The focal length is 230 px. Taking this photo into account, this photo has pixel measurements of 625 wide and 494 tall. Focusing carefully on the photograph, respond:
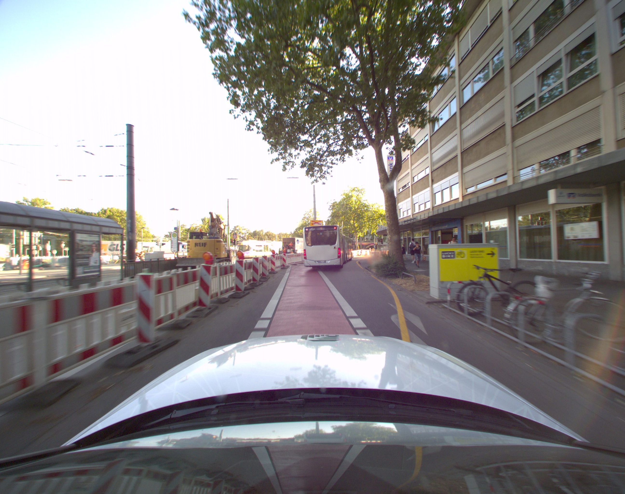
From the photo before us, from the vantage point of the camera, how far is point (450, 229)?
60.4 feet

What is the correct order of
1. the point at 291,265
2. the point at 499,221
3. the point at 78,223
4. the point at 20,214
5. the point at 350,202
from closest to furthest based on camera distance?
the point at 20,214
the point at 78,223
the point at 499,221
the point at 291,265
the point at 350,202

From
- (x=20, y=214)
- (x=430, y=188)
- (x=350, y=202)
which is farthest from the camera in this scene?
(x=350, y=202)

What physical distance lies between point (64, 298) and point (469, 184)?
17513 mm

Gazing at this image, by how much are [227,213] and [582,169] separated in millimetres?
31415

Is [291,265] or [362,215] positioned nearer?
[291,265]

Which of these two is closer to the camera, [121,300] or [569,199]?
[121,300]

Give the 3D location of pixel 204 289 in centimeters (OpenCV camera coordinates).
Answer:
(-275, 105, 570)

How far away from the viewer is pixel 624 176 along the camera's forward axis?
688 cm

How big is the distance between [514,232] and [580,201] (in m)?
3.92

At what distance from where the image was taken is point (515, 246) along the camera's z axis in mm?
11137

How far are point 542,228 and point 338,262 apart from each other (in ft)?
32.7

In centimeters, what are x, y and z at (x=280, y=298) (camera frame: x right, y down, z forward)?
(-115, 162, 732)

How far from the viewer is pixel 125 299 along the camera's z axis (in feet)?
11.6

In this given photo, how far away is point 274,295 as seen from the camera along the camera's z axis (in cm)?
767

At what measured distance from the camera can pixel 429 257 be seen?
6901 millimetres

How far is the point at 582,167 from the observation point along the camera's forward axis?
248 inches

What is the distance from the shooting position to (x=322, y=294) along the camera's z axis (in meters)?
7.84

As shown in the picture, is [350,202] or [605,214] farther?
[350,202]

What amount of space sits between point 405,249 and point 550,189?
14.5 meters

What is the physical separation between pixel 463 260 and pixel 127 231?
15.4 m

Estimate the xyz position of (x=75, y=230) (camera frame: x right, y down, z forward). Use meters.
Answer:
(-9.33, -0.57, 9.02)

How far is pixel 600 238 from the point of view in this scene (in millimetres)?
8097
